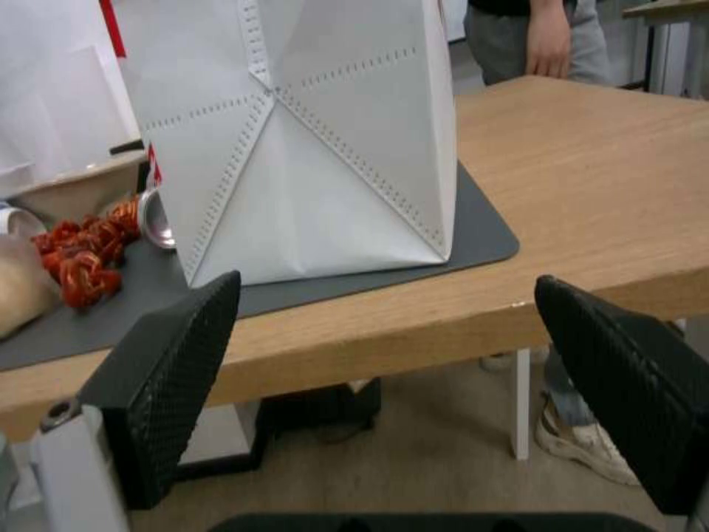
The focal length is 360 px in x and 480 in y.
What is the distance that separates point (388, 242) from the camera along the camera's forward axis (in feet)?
0.722

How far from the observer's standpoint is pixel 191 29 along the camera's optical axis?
212 mm

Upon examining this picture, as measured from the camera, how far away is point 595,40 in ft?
2.495

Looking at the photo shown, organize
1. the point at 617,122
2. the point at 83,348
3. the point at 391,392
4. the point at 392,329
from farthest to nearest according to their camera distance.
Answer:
the point at 391,392 → the point at 617,122 → the point at 83,348 → the point at 392,329

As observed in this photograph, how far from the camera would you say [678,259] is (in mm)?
166

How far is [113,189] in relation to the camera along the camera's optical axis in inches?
20.76

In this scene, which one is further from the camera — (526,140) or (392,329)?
(526,140)

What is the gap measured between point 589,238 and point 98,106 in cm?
93.3

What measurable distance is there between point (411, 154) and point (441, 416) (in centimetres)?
107.8

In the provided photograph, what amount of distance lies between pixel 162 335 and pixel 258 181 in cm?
16.0

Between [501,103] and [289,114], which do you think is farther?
[501,103]

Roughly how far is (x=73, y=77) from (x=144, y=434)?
94.8cm

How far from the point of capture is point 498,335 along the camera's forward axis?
0.576 feet

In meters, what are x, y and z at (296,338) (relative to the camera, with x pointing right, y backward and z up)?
(-0.032, -0.200, -0.029)

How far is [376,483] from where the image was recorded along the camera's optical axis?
1.029m

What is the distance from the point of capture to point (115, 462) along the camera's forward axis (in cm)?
6.8

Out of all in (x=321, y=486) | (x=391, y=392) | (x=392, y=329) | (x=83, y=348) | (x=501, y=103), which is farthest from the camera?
(x=391, y=392)

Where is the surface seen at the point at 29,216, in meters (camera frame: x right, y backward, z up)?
(-0.451, -0.494, 0.054)

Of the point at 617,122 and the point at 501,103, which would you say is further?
the point at 501,103

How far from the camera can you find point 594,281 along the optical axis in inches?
6.70

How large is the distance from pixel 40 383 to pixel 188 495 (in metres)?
1.068

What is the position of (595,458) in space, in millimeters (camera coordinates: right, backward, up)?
(602, -888, -356)

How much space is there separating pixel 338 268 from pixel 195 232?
0.107m
